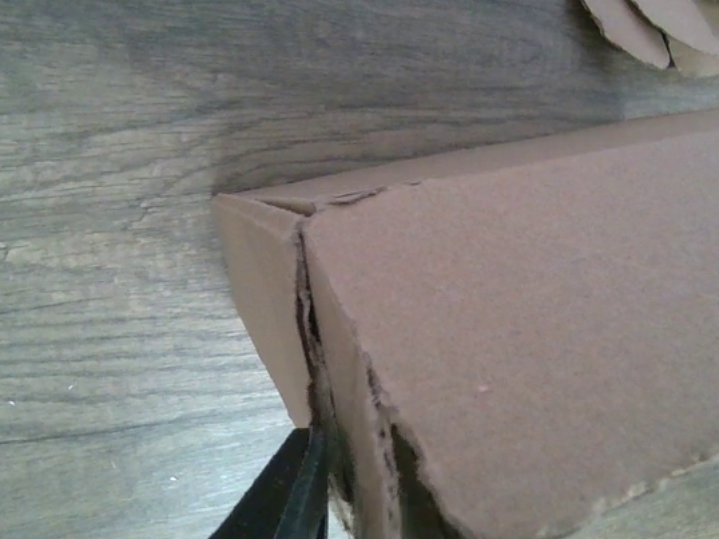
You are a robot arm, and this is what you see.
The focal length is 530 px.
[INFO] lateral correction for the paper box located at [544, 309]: Right
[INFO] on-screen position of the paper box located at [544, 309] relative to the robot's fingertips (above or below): Above
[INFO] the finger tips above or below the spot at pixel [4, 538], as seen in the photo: Above
